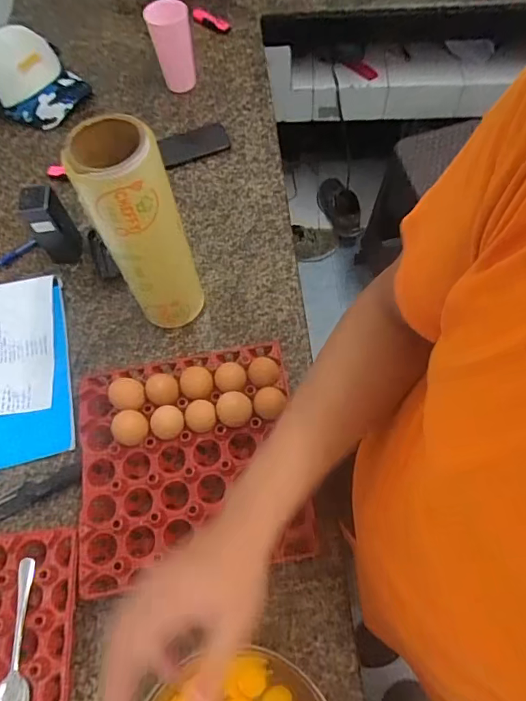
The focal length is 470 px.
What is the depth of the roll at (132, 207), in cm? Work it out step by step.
Edges: (89, 118), (191, 322)
Actual span ≈ 30.3 cm
Apparent span = √((191 - 89)² + (322 - 118)²) = 228 px
Distance from the camera = focal length · actual span / apparent span = 470 · 30.3 / 228 = 62.5 cm
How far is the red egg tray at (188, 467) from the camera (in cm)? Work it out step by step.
Edges: (78, 553), (313, 507)
Actual span ≈ 31.9 cm
Apparent span = √((313 - 78)² + (553 - 507)²) = 239 px
Distance from the camera = focal length · actual span / apparent span = 470 · 31.9 / 239 = 62.7 cm
